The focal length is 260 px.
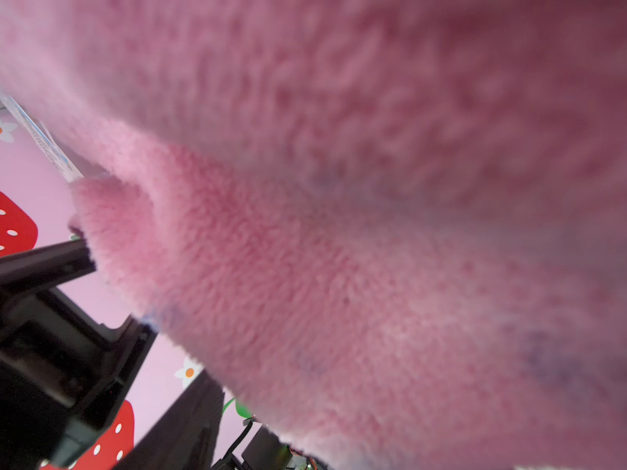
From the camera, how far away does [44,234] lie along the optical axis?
0.551 m

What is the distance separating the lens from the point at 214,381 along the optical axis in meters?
0.084

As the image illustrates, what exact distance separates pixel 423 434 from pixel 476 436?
0.038 feet

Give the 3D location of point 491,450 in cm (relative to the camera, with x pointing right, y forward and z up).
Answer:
(4.1, 6.2, -4.7)

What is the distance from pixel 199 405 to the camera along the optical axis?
0.251 feet

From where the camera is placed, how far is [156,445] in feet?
0.201

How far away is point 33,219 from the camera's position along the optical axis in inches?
21.45

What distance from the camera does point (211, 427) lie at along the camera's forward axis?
0.278 ft

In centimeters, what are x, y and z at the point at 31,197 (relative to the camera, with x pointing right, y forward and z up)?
(-60.0, 55.0, 7.3)

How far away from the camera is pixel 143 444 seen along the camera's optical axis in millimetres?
61

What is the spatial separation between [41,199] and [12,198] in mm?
42

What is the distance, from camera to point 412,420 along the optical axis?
68mm

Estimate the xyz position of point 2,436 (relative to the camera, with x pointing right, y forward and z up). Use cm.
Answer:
(-11.4, 9.5, -6.9)

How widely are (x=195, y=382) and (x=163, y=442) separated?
0.021 metres

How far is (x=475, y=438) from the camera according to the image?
6.3 centimetres
